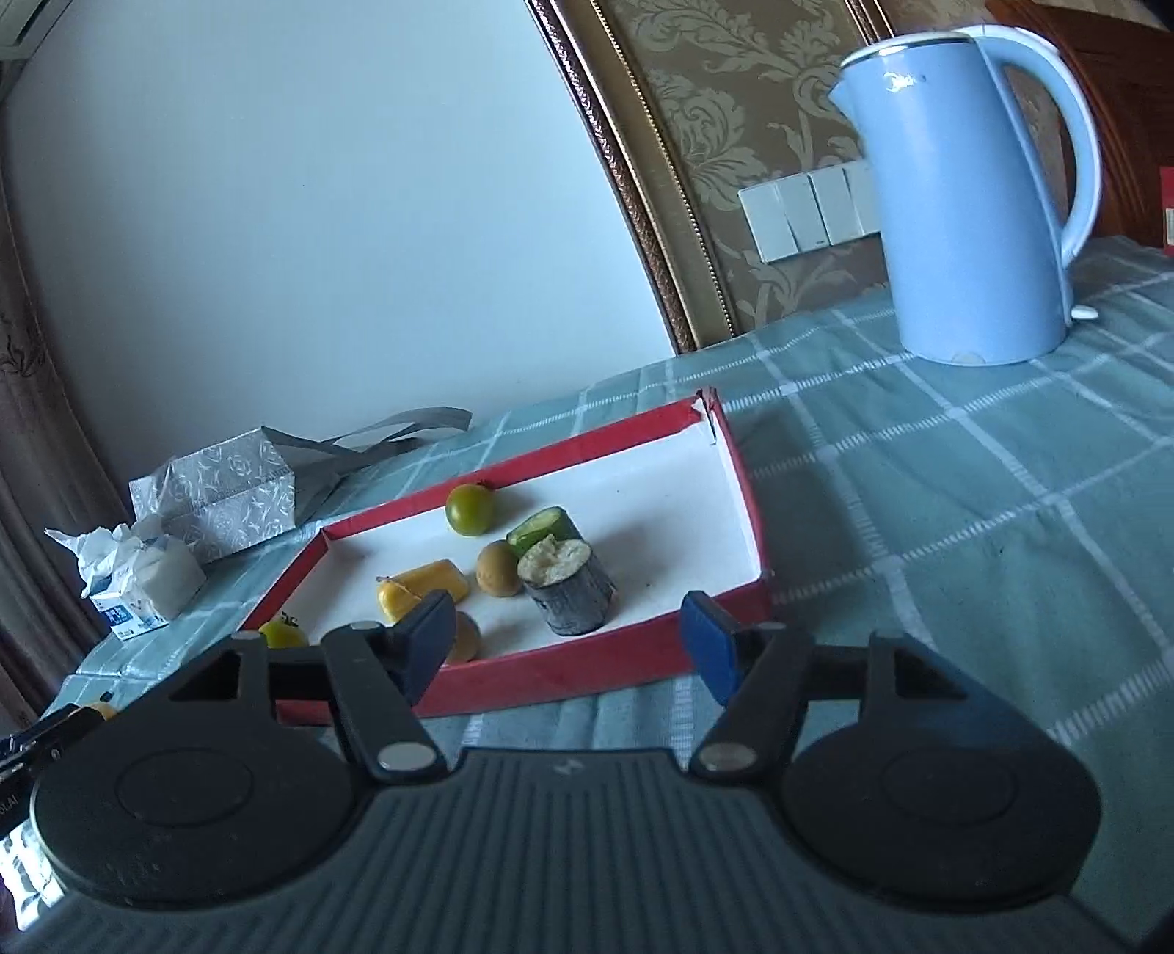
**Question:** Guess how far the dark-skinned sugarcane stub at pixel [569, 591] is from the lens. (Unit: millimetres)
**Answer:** 227 millimetres

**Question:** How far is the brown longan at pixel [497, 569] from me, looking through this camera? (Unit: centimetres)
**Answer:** 27.3 centimetres

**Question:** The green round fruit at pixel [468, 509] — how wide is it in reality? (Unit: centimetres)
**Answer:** 3.4 centimetres

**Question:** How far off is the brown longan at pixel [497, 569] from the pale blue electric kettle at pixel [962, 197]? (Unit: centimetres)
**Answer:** 36.7 centimetres

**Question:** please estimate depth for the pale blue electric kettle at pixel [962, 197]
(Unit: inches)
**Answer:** 9.9 inches

